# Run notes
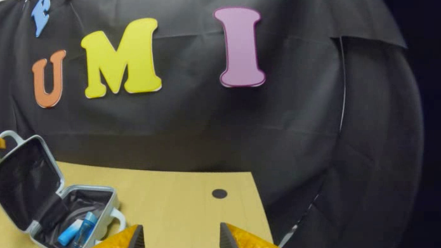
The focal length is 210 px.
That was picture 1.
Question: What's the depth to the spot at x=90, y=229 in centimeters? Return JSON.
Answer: {"answer_cm": 39.7}

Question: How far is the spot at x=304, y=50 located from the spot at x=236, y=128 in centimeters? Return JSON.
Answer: {"answer_cm": 44.6}

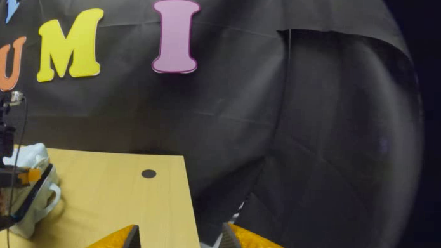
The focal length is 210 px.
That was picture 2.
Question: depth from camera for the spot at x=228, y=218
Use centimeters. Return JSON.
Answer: {"answer_cm": 104.8}

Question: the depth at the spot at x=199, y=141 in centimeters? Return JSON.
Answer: {"answer_cm": 86.4}

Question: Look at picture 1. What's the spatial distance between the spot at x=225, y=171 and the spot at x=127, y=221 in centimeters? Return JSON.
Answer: {"answer_cm": 45.5}

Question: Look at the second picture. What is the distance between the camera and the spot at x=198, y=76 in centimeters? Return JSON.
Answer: {"answer_cm": 77.7}

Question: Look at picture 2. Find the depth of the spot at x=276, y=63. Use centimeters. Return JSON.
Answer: {"answer_cm": 81.6}

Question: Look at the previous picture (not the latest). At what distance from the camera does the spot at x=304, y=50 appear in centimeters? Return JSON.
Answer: {"answer_cm": 71.1}

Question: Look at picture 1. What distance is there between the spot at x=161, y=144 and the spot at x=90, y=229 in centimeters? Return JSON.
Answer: {"answer_cm": 47.5}

